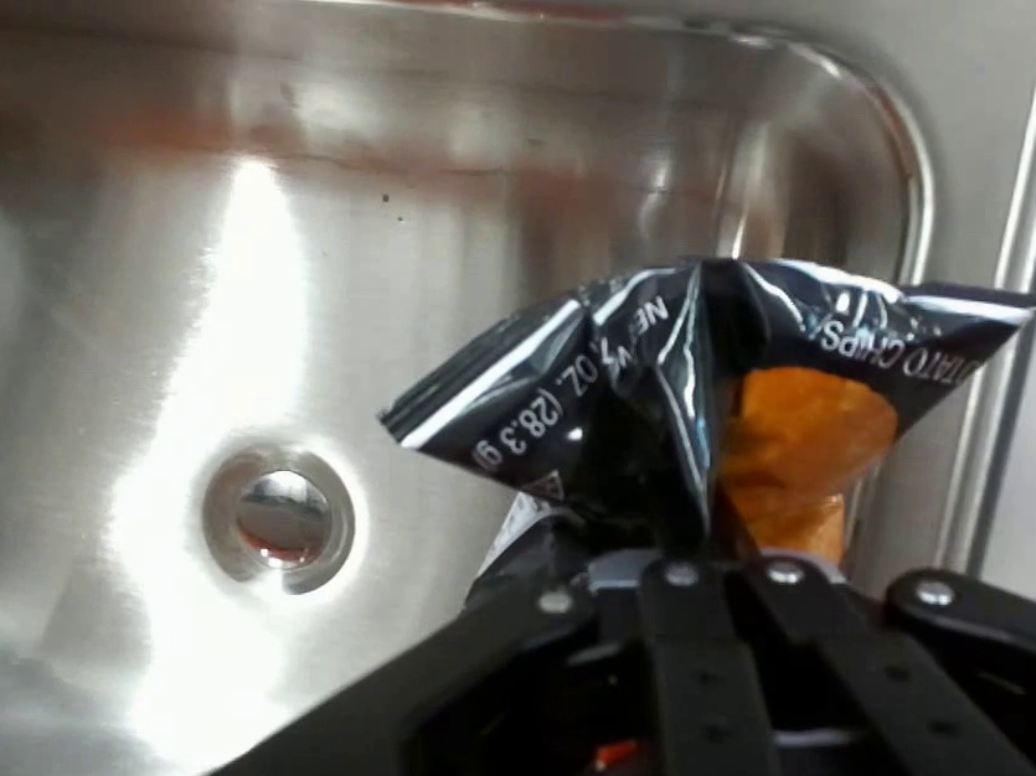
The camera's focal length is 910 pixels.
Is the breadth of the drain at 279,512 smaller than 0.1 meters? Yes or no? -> Yes.
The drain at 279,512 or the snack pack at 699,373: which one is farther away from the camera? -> The drain is further away.
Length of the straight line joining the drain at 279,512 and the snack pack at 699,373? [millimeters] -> About 266 millimeters, straight-line.
